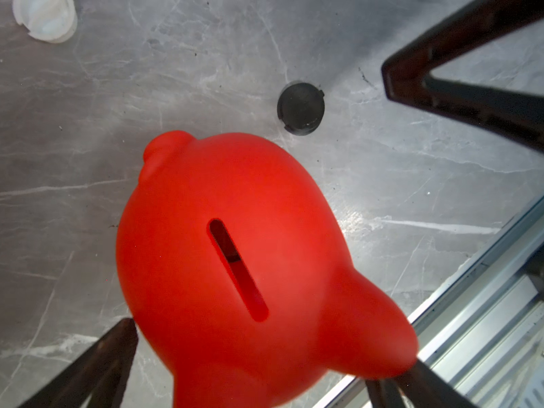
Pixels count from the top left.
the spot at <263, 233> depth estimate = 7.0 cm
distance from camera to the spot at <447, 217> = 21.0 cm
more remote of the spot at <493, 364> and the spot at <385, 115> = The spot at <493, 364>
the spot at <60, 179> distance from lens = 14.1 cm
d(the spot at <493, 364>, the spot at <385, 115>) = 22.9 cm
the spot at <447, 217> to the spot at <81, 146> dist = 28.9 cm
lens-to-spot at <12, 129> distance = 13.3 cm
